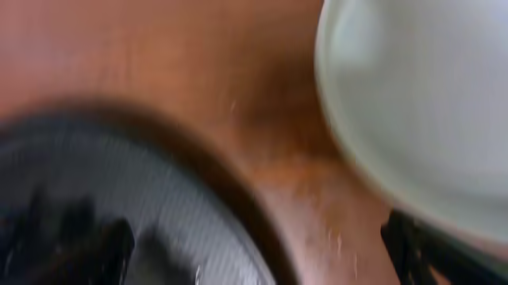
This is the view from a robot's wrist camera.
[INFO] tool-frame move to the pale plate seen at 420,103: 9.6 centimetres right / 3.0 centimetres up / 7.0 centimetres forward
